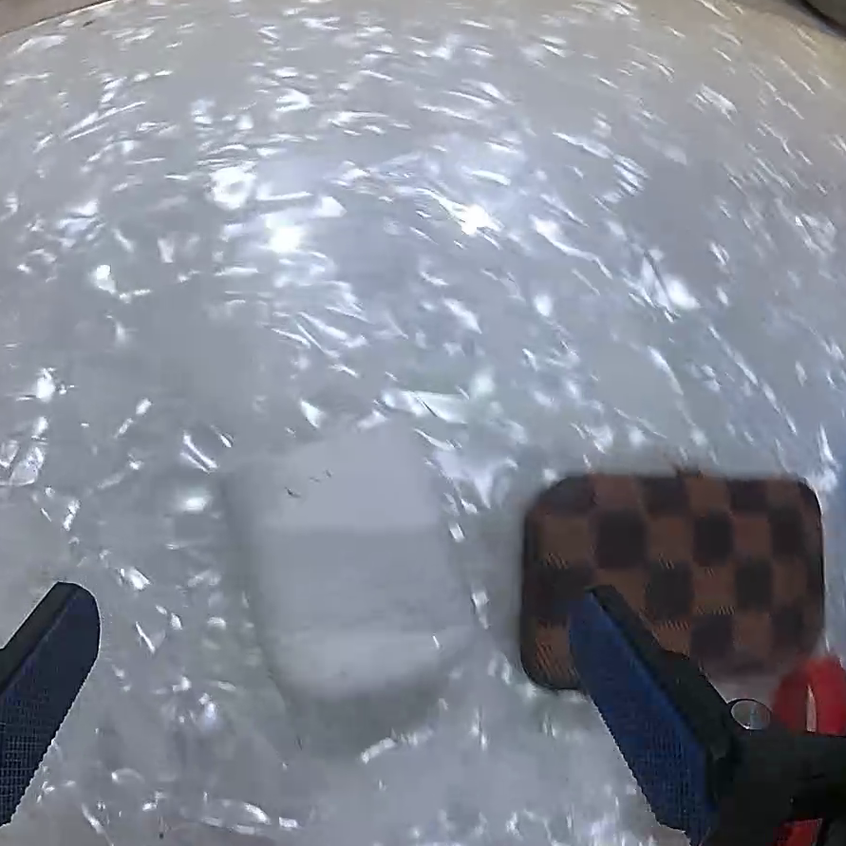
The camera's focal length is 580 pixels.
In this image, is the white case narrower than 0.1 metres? yes
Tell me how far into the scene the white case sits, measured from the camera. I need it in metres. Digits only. 0.134
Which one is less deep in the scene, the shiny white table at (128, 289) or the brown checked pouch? brown checked pouch
